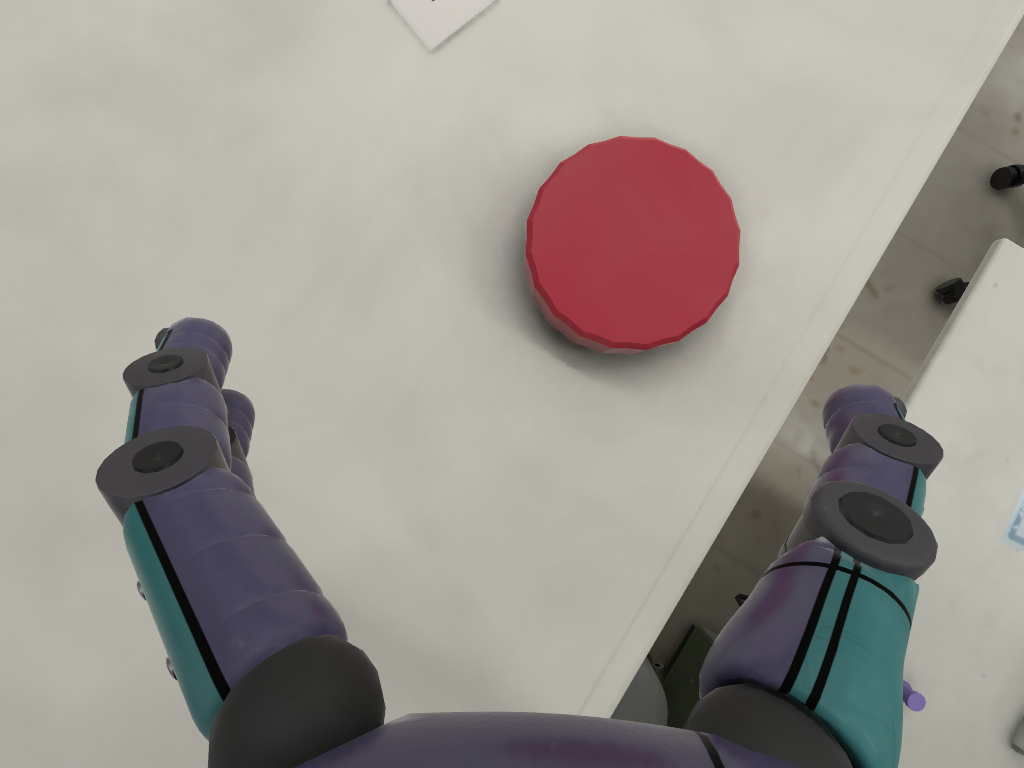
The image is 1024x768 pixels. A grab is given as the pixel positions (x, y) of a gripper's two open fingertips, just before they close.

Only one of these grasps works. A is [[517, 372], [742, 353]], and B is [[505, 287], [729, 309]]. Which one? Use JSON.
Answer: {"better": "B", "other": "slips"}

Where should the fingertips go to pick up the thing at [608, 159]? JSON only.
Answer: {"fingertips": [[535, 183], [709, 325]]}

